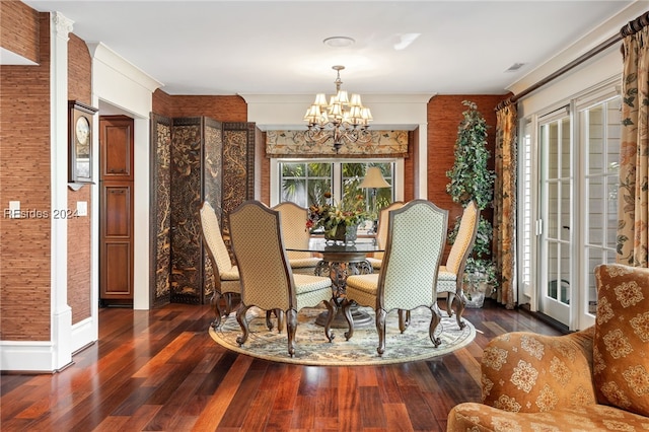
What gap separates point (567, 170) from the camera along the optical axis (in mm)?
4594

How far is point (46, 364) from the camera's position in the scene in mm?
3436

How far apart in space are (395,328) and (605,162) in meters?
2.26

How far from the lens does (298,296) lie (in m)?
3.77

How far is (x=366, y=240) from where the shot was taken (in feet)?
18.5

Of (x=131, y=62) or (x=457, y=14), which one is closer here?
(x=457, y=14)

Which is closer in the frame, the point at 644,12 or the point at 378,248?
the point at 644,12

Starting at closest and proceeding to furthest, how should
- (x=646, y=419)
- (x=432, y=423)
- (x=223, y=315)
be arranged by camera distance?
1. (x=646, y=419)
2. (x=432, y=423)
3. (x=223, y=315)

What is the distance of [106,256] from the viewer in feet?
18.5

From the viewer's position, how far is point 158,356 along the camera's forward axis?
12.4 ft

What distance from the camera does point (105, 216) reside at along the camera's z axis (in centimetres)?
564

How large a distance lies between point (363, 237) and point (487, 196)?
177cm

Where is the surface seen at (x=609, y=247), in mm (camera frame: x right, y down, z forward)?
(2229, 249, 3863)

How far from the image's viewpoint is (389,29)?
3859 millimetres

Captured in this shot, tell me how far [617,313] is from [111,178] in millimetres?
5224

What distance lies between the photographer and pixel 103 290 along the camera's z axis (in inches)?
221

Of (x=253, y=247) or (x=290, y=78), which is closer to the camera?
(x=253, y=247)

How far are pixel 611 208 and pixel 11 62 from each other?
4.53 meters

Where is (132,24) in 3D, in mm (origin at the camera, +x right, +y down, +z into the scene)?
(-1465, -1457, 3771)

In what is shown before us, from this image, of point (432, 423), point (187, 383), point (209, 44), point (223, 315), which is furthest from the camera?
point (223, 315)

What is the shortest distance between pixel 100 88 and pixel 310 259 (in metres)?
2.61

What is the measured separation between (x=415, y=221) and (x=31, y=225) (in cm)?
273

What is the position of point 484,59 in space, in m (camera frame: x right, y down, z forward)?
(1.50, -1.47, 4.64)
